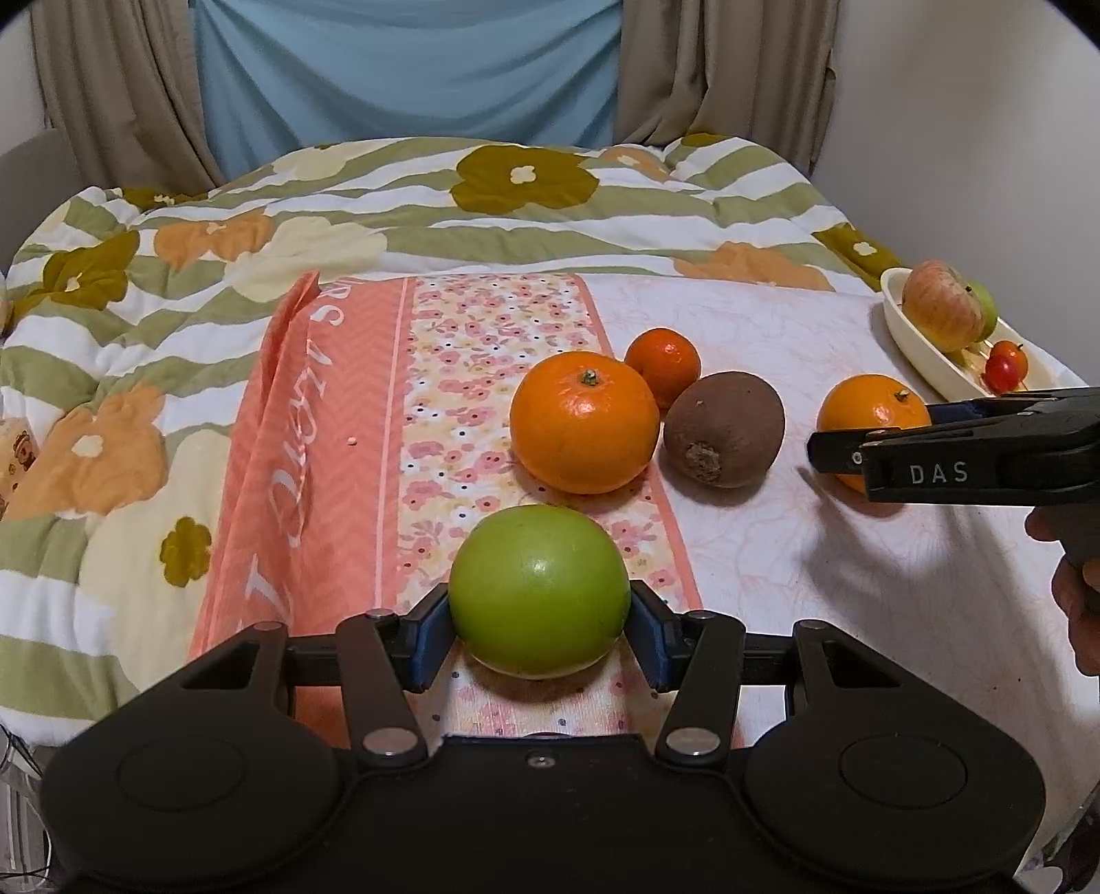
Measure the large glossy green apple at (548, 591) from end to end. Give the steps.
Real span: about 4.8 cm
Edge pixels: (449, 591), (629, 591)
Apparent span = 629 - 449 = 180 px
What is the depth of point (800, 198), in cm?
91.5
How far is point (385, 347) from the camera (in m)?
0.263
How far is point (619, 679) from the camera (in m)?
0.159
